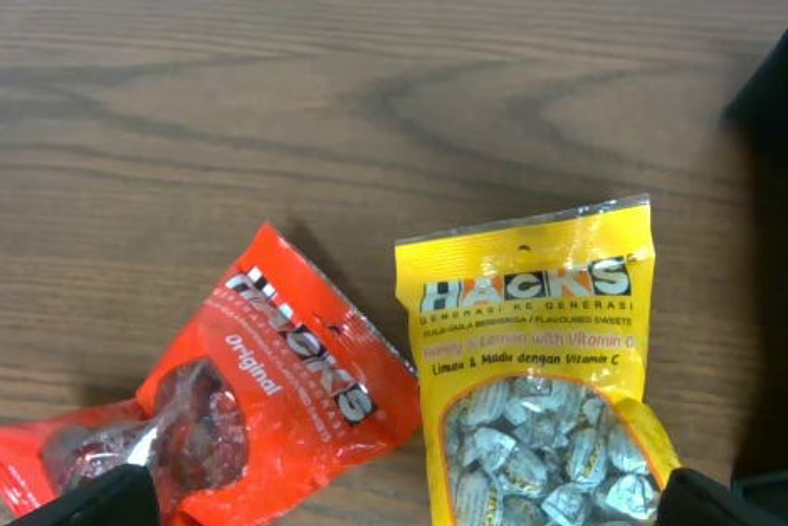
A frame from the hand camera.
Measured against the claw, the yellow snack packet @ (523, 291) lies right.
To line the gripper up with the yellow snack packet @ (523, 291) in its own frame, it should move 5.2 cm right and 2.6 cm down.
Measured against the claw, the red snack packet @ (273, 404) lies left.
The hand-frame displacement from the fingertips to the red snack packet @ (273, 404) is 5.0 cm left, 5.7 cm down and 10.4 cm forward.
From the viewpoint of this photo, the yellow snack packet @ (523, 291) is 23.3 cm away.
